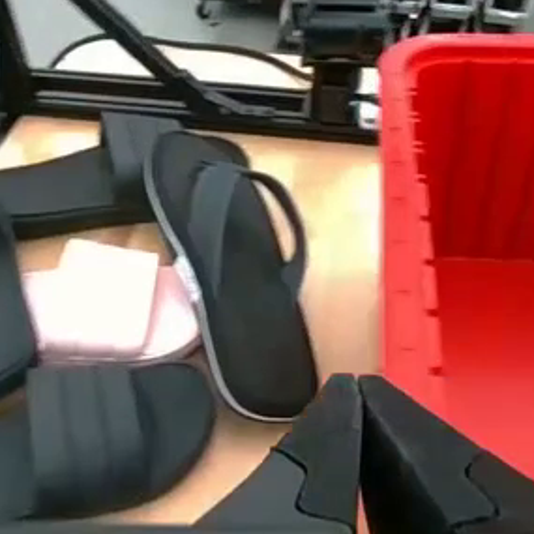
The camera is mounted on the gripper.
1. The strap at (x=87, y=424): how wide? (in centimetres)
About 6.6 cm.
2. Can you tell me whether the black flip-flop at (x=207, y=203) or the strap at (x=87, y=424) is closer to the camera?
The strap.
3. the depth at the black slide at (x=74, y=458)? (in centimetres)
About 36.8 cm.
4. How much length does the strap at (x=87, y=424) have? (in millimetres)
About 93 mm.
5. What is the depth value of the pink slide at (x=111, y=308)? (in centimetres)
About 45.9 cm.
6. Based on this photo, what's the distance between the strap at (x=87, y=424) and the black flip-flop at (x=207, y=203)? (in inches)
About 7.6 in.
